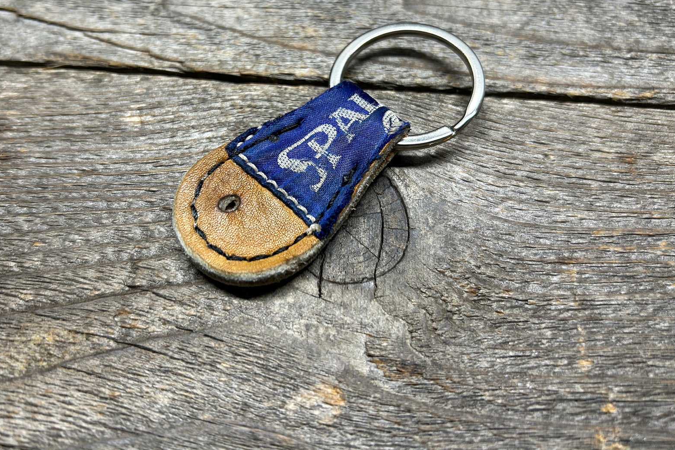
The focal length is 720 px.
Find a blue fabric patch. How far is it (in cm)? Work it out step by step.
Position in the image: (319, 151)
Opposite edges: (260, 182), (393, 113)
Size in pixels = sqrt((393 - 260)**2 + (182 - 113)**2) = 150 px
Physical size ~ 3.3 cm
Distance from the camera = focal length * physical size / size in pixels = 720 * 3.3 / 150 = 15.8 cm
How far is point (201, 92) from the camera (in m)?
0.18
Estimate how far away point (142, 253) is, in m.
0.16
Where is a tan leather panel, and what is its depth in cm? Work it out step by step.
Position in the image: (237, 225)
Opposite edges: (183, 179), (293, 267)
Size in pixels = sqrt((293 - 183)**2 + (267 - 179)**2) = 141 px
Physical size ~ 2.9 cm
Distance from the camera = focal length * physical size / size in pixels = 720 * 2.9 / 141 = 14.8 cm
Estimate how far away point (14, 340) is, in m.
0.15
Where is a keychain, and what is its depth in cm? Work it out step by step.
Position in the image: (301, 174)
Opposite edges: (193, 259), (465, 45)
Size in pixels = sqrt((465 - 193)**2 + (259 - 45)**2) = 346 px
Physical size ~ 7.4 cm
Distance from the camera = focal length * physical size / size in pixels = 720 * 7.4 / 346 = 15.4 cm
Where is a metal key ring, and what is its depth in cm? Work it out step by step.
Position in the image: (426, 34)
Opposite edges: (360, 36), (478, 110)
Size in pixels = sqrt((478 - 360)**2 + (110 - 36)**2) = 139 px
Physical size ~ 3.4 cm
Distance from the camera = focal length * physical size / size in pixels = 720 * 3.4 / 139 = 17.6 cm
